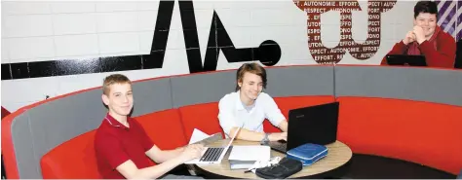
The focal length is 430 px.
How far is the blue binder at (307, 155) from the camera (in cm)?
232.0
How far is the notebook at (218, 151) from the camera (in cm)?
238.1
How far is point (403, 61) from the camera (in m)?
3.537
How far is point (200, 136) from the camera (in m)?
3.229
